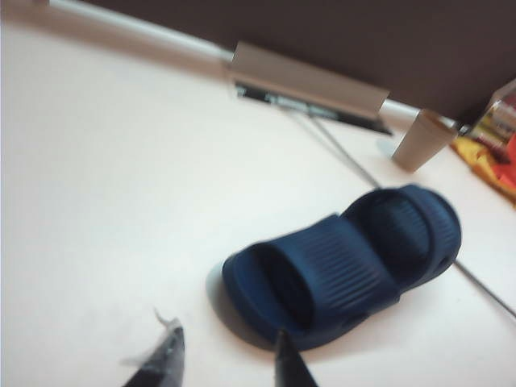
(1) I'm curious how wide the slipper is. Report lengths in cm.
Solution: 10.5 cm
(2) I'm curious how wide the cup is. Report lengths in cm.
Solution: 6.2 cm
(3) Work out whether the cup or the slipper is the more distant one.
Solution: the cup
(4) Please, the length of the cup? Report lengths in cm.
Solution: 11.3 cm
